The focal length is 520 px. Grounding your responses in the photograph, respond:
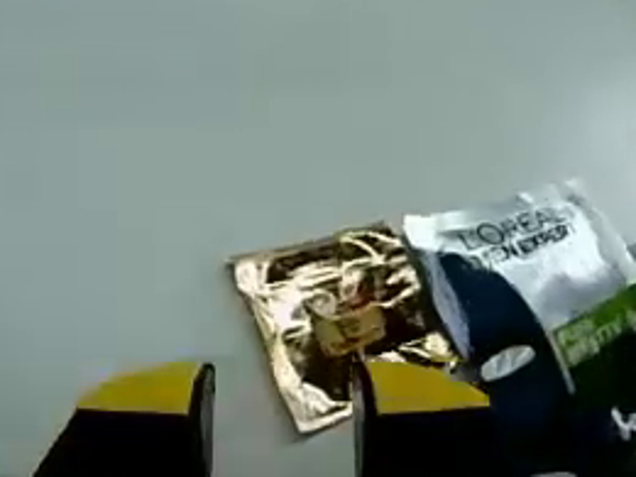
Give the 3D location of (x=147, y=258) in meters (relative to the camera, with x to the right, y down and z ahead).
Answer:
(-0.058, 0.008, 0.172)

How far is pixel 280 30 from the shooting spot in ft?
0.836

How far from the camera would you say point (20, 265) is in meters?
0.156

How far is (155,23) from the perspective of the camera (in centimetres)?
23.3

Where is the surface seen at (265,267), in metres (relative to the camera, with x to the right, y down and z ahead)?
(-0.018, 0.011, 0.183)

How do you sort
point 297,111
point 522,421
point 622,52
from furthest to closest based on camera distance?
point 622,52, point 297,111, point 522,421

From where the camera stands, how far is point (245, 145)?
20.9 centimetres

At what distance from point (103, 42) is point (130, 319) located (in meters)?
0.138

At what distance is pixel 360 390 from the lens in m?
0.105

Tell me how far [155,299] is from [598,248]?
0.195 m

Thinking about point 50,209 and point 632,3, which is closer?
point 50,209

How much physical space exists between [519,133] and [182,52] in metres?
0.183

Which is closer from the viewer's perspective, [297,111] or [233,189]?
[233,189]

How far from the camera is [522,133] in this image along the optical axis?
0.869 ft

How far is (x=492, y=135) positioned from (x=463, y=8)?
0.125m

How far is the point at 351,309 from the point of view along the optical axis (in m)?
0.182

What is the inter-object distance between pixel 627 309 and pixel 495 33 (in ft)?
0.681

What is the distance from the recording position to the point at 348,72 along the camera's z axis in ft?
0.824

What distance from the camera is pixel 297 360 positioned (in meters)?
0.168

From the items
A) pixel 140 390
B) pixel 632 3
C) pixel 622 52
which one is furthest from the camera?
pixel 632 3

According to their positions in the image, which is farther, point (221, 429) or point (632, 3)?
point (632, 3)

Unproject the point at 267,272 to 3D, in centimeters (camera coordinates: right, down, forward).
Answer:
(-1.7, 1.2, 18.2)

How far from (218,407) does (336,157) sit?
0.116 meters
